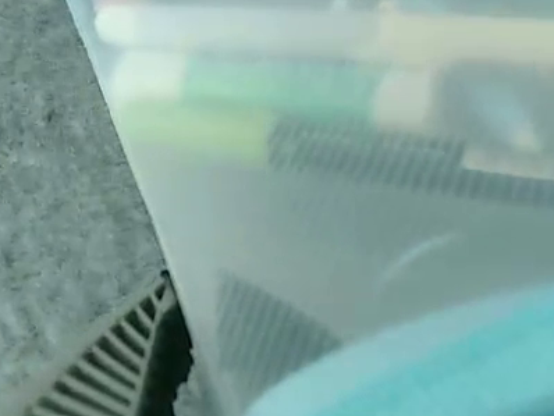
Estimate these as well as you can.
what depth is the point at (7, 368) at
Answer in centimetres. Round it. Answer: About 20 cm.
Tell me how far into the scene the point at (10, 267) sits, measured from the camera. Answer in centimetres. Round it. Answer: About 20 cm.
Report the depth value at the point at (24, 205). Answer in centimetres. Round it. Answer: About 20 cm.
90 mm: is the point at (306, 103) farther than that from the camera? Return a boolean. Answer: True
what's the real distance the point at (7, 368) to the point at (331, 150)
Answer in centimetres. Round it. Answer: About 12 cm.
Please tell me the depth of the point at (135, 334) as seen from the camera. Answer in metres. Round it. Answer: About 0.11 m.
